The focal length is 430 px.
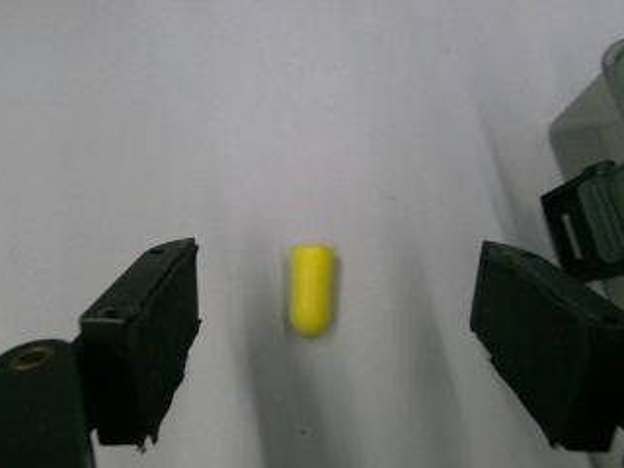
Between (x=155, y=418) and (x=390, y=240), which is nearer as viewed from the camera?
(x=155, y=418)

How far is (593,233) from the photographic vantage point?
10.8cm

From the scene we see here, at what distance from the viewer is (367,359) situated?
0.398 ft

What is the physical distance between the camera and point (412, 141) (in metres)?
0.140

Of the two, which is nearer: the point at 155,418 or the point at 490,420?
the point at 155,418

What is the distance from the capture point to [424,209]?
133 mm

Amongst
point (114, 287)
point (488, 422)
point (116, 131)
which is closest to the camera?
point (114, 287)

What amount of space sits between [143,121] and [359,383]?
0.110 m

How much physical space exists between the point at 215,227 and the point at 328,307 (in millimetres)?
44

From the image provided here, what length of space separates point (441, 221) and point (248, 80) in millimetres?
80

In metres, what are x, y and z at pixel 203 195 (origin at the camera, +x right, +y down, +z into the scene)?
(-0.035, -0.012, 0.135)

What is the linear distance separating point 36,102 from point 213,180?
73 millimetres

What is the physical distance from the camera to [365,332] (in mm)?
123

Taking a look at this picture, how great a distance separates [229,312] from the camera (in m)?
0.125

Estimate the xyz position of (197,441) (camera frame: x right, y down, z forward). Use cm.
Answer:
(-3.2, 5.8, 11.6)

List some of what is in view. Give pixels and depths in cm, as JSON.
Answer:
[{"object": "yellow plug", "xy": [311, 291], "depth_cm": 11.6}]

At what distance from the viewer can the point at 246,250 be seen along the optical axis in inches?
5.12

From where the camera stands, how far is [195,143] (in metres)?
0.140
